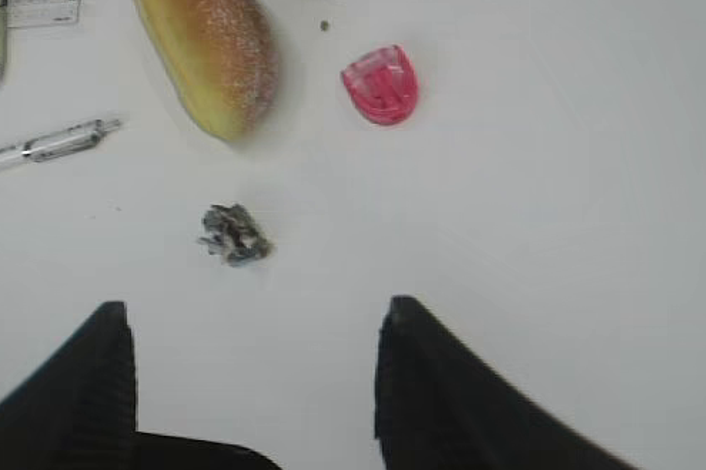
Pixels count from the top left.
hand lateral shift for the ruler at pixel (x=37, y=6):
13.2 centimeters to the left.
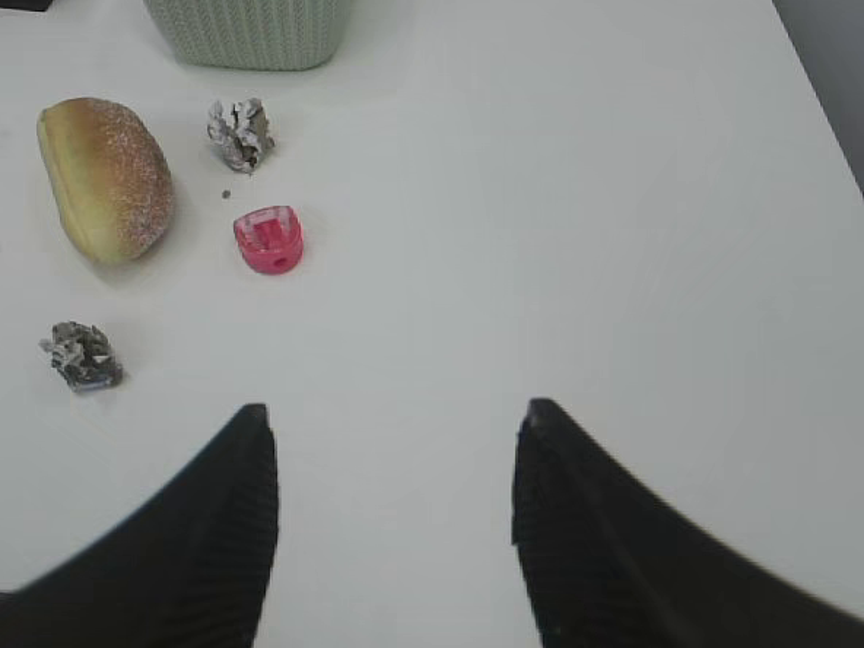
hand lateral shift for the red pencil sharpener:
6.5 centimeters to the left.
